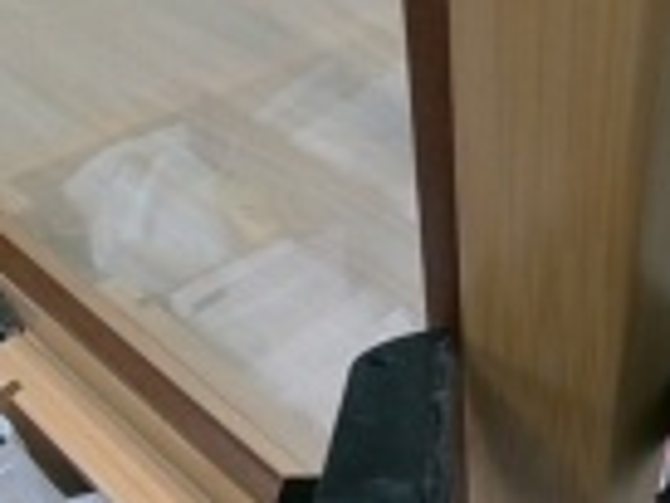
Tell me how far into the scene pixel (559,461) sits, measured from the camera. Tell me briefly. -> In camera coordinates, pixel (559,461) has a depth of 100mm.
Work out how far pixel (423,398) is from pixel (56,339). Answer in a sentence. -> The vector from pixel (423,398) to pixel (56,339) has a length of 174mm.
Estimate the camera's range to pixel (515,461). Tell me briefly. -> The depth at pixel (515,461) is 108mm.
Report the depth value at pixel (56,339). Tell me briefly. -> From the viewpoint of this photo, pixel (56,339) is 247mm away.
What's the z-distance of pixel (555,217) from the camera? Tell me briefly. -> The depth of pixel (555,217) is 82mm.
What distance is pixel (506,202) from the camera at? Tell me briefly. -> In this image, the depth of pixel (506,202) is roughly 85mm.
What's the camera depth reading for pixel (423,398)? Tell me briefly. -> Pixel (423,398) has a depth from the camera of 88mm.
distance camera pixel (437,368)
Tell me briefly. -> In camera coordinates, pixel (437,368) has a depth of 96mm.
